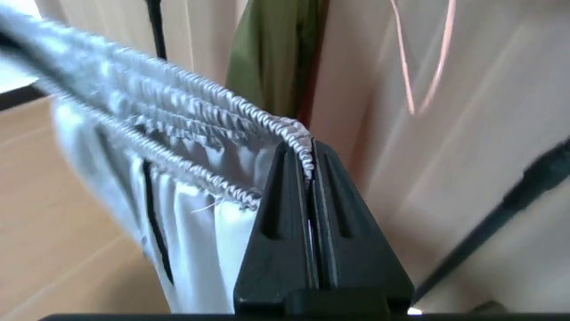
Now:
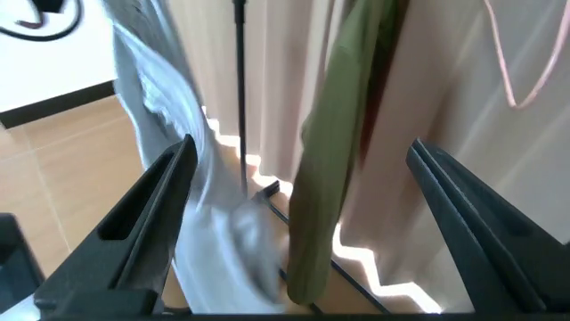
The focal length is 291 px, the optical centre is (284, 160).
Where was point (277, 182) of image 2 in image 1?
hidden
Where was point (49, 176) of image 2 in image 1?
out of view
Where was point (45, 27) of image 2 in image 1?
out of view
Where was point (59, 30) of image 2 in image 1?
out of view
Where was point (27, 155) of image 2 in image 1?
out of view
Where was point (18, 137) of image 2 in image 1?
out of view
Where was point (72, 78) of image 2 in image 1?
out of view
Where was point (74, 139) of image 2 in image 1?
out of view
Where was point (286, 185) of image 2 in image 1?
hidden
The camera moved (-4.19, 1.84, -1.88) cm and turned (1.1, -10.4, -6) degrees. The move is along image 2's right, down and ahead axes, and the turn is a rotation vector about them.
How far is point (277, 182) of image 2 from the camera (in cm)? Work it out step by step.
In image 1: hidden, so can't triangulate
Depth by eye: about 116.1 cm
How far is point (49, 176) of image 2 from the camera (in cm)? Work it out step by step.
In image 1: out of view, so can't triangulate
Depth by eye: about 133.3 cm
